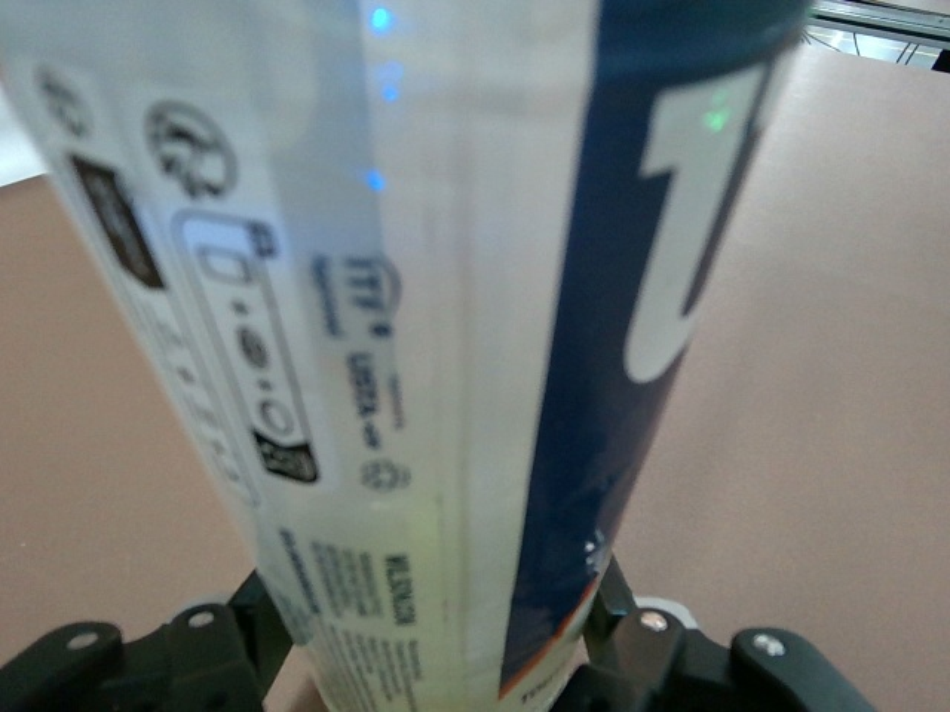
If I want the jaws centered on the can vertically in the wrist view, how far up or down do I go, in centimeters? No need to be exact.
=> up: 8 centimetres
What's the depth to the can, in centimeters? No need to be exact.
=> approx. 5 centimetres
